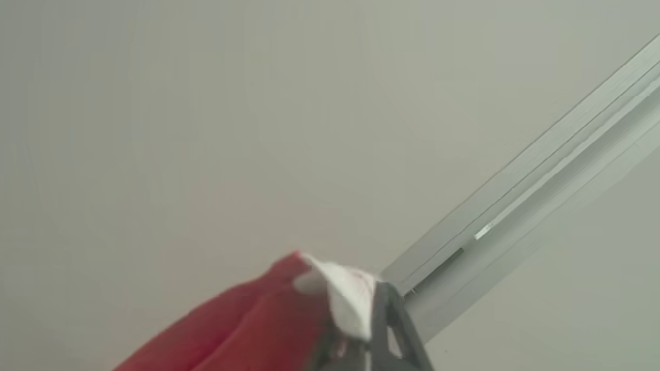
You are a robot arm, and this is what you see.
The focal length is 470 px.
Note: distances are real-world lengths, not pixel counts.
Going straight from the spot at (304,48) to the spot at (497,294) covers 21.7 centimeters.
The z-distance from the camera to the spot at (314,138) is 29.3 centimeters.
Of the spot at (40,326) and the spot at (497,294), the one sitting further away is the spot at (497,294).
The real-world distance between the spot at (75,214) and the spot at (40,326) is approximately 7.1 centimeters.
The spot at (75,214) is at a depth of 27.6 centimeters.
